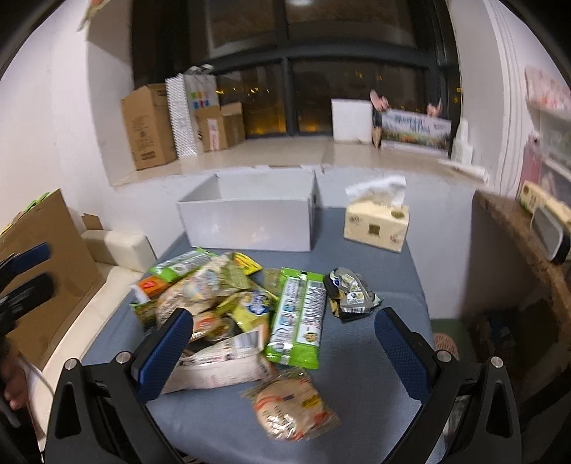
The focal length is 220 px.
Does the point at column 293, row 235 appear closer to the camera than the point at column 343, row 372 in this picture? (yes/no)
no
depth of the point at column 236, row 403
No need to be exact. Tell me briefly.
That's 22 cm.
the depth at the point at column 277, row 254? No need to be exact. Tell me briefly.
45 cm from the camera.
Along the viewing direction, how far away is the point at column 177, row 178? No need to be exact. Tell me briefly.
Looks like 65 cm.
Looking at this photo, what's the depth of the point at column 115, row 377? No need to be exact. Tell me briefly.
The point at column 115, row 377 sits about 5 cm away.
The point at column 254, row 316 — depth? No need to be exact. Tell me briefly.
28 cm.
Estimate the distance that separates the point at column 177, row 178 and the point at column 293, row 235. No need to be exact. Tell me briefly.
Roughly 47 cm in a straight line.
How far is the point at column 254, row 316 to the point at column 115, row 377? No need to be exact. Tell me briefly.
24 cm or so.
